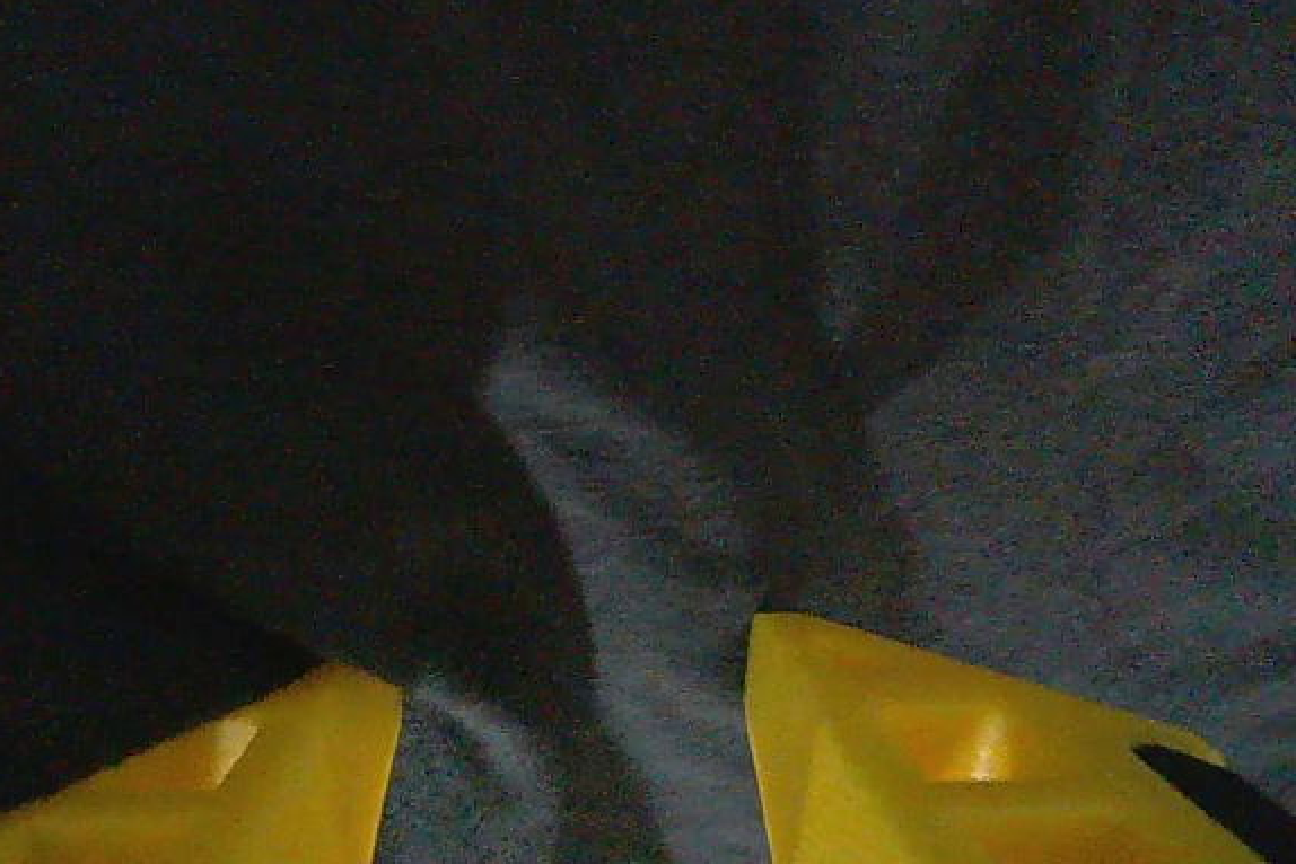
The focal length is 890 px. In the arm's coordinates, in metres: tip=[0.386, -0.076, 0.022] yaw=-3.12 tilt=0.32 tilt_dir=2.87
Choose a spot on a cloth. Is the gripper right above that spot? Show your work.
Cloth: at (619, 526)
Where the gripper would land: (558, 635)
Offset right in the picture ≈ 0.006 m
Offset up in the picture ≈ 0.014 m
Picture right, in the arm's axes = (cos(yaw), sin(yaw)) = (cos(-3.12), sin(-3.12)) = (-1.000, -0.022)
Picture up, in the arm's axes = (-sin(yaw), cos(yaw)) = (0.022, -1.000)
Move = offset right · picture right + offset up · picture up = 0.006 · (-1.000, -0.022) + 0.014 · (0.022, -1.000) = (-0.006, -0.014) m
Target = tip + move = (0.386, -0.076) + (-0.006, -0.014) = (0.380, -0.090) m
Length of the move = √((-0.006)² + (-0.014)²) = 0.015 m
Lined up (within 0.02 m)? 0.015 < 0.02, so yes
